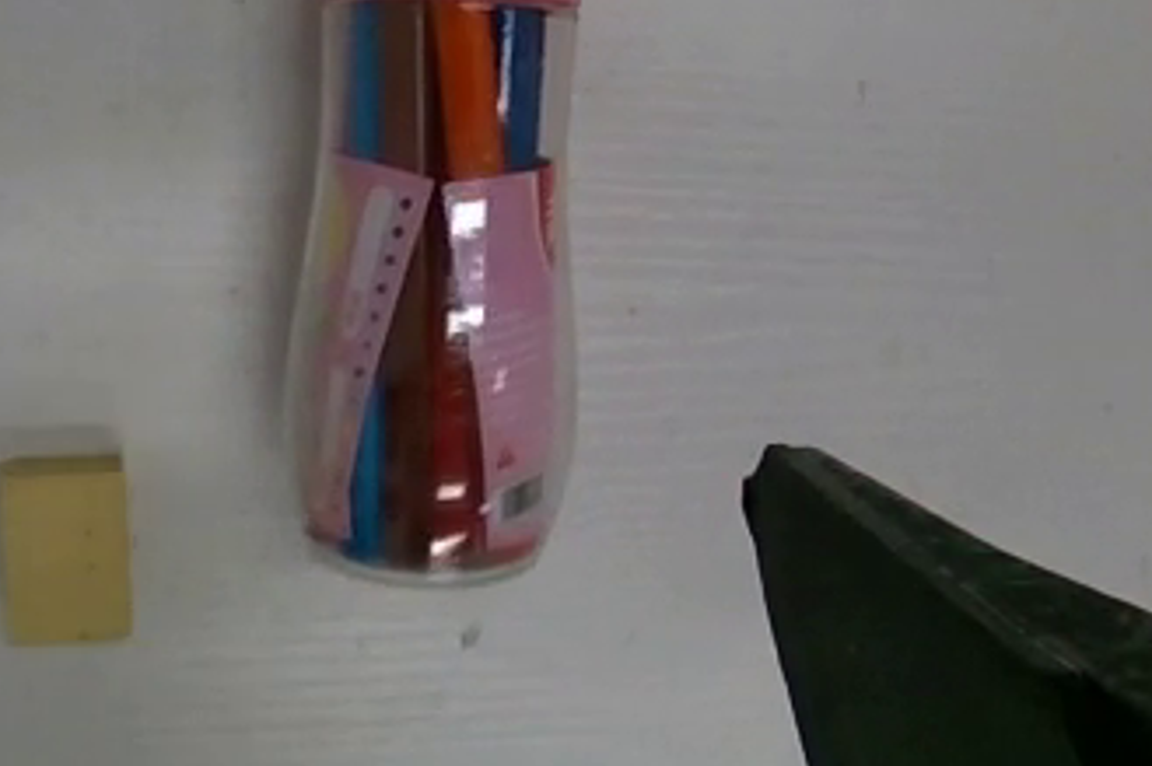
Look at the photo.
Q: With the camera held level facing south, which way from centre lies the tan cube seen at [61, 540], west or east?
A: east
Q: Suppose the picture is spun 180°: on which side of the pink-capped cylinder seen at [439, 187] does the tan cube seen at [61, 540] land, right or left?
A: right
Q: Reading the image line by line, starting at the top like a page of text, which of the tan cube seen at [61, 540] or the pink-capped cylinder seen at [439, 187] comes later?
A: the tan cube
